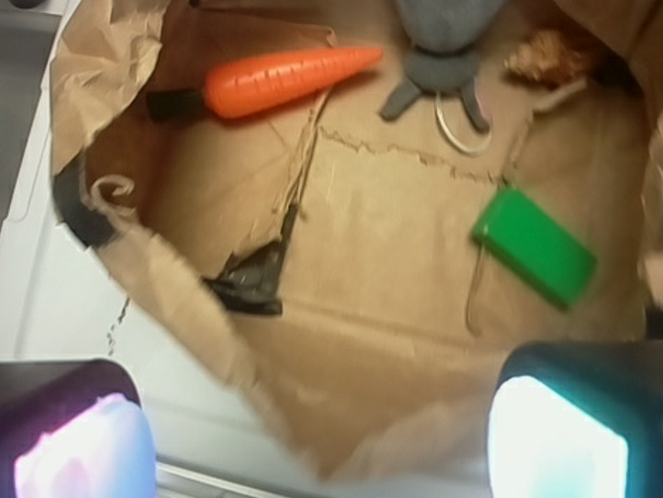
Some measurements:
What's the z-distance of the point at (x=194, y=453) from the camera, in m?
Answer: 0.251 m
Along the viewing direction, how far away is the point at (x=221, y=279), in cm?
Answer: 24.4 cm
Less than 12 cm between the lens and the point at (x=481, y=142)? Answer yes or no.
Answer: no
